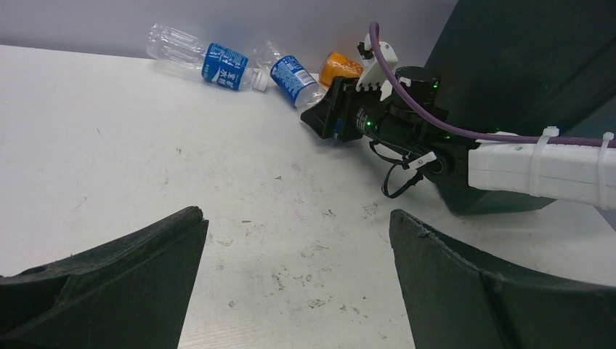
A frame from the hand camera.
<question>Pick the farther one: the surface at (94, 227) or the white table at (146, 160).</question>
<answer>the white table at (146, 160)</answer>
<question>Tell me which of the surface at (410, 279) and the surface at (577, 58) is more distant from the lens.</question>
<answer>the surface at (577, 58)</answer>
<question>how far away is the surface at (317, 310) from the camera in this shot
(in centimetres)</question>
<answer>38.0 cm</answer>
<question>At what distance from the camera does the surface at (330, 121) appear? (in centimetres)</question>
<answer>49.9 cm</answer>
